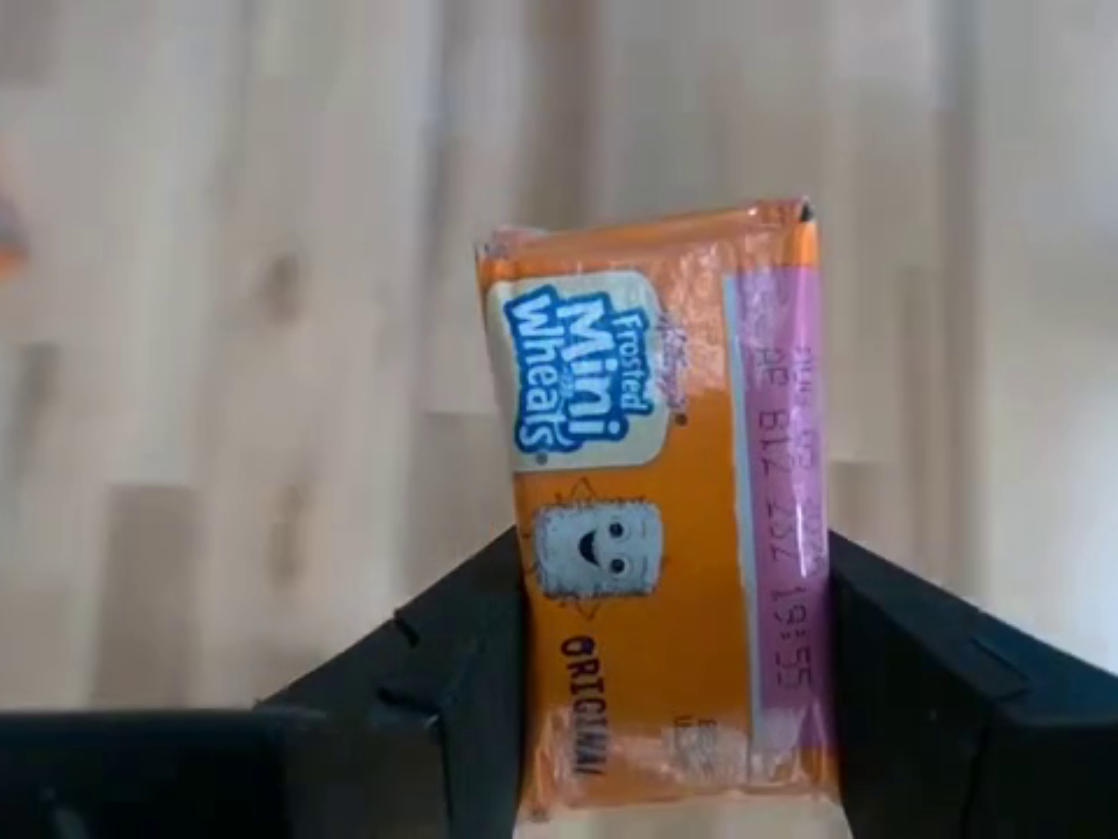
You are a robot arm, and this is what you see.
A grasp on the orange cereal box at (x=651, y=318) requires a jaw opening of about 3.4 cm.
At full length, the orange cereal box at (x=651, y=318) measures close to 6.5 cm.
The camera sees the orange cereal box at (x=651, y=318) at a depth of 8.4 cm.
